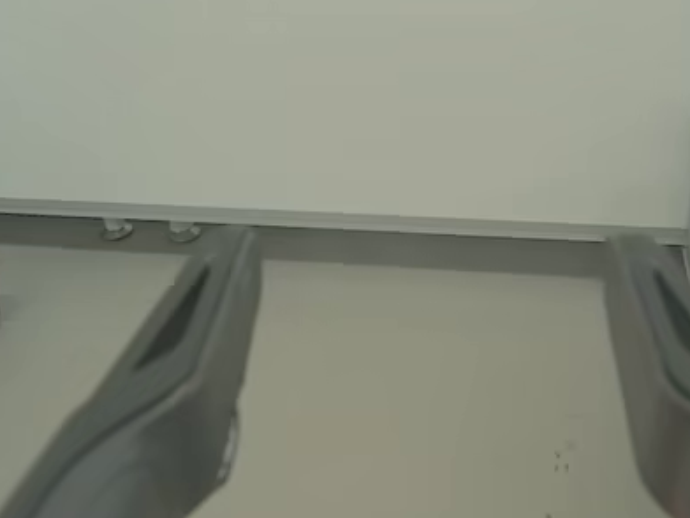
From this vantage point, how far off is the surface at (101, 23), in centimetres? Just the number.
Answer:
86.5
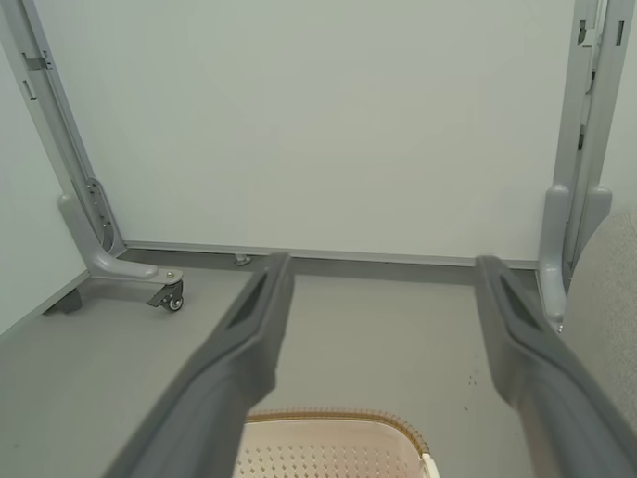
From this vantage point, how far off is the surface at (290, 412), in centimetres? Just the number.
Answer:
51.9
